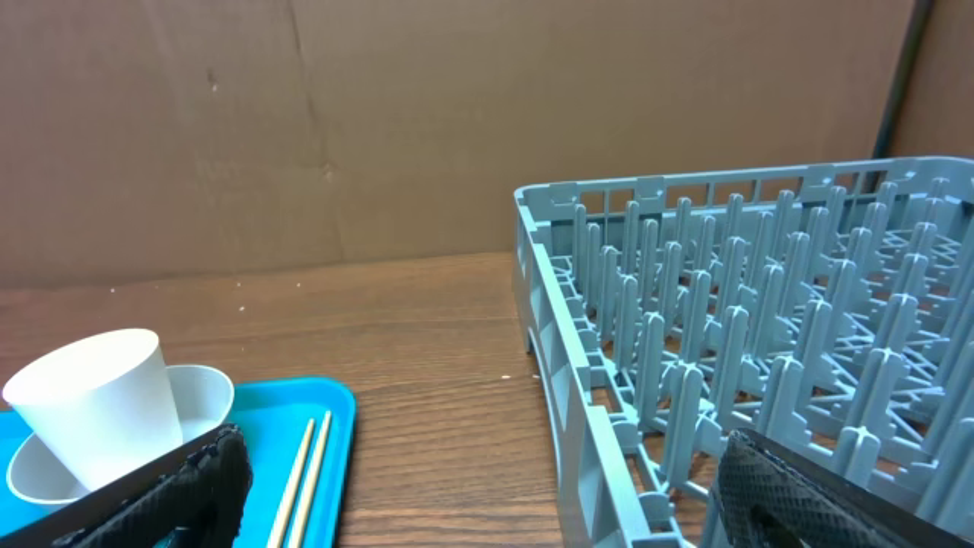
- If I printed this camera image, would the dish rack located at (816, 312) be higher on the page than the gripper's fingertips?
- yes
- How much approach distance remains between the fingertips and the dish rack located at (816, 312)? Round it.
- 18 cm
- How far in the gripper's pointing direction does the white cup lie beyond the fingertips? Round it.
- 15 cm
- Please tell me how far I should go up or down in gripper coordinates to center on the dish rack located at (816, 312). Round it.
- down 7 cm
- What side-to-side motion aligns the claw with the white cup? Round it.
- left 22 cm
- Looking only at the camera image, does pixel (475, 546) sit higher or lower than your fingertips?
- lower
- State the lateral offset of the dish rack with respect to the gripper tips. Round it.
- right 19 cm
